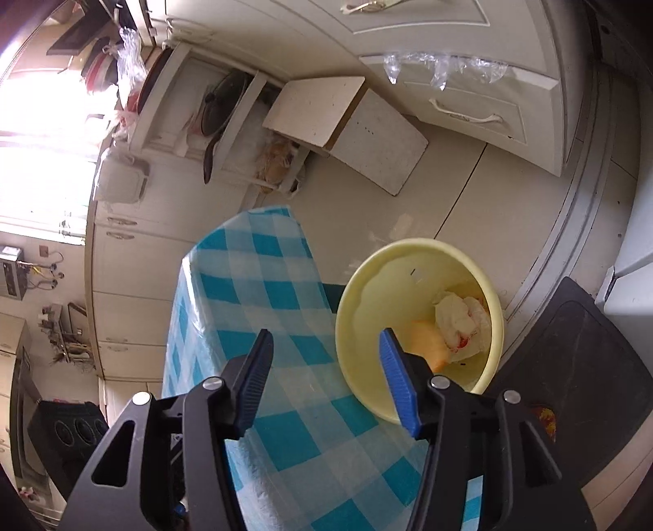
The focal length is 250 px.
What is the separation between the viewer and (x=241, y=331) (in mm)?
291

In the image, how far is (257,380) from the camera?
0.091m

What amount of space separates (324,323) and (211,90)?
895 mm

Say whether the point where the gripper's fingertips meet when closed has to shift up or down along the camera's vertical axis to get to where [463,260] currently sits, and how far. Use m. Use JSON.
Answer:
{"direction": "up", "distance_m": 0.050}

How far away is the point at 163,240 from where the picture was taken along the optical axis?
93.7 cm

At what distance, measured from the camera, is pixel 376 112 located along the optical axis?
16.89 inches

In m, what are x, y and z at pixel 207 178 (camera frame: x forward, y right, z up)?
(0.633, -0.348, 0.277)

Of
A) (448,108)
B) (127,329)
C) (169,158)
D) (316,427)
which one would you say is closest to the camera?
(316,427)

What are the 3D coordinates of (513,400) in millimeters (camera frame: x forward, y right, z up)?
(61, 65, -44)

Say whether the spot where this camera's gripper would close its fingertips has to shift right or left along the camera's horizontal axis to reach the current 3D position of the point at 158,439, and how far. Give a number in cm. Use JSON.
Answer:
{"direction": "left", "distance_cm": 5.5}

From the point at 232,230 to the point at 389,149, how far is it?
1.233 feet

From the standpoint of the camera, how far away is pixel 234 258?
1.309 ft

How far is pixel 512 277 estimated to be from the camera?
0.379m

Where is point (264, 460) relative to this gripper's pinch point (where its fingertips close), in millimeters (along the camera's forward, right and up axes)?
(36, -54, -122)

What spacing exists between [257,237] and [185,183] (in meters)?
0.661

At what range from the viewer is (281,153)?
0.779 metres

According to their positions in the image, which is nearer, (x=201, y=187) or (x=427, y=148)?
(x=427, y=148)

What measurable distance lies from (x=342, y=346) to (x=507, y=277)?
0.338 m

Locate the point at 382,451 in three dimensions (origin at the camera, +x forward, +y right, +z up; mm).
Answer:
(241, 67, -213)

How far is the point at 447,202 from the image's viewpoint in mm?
493

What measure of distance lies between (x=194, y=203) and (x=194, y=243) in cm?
20.2

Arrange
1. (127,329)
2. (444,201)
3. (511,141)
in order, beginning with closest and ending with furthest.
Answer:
(511,141) < (444,201) < (127,329)

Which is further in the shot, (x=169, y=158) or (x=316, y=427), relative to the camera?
(x=169, y=158)

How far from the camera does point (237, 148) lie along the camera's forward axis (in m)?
0.723

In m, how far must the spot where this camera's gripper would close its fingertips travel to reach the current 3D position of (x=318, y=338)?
0.260

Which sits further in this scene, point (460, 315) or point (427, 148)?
point (427, 148)

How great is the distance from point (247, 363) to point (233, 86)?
33.99 inches
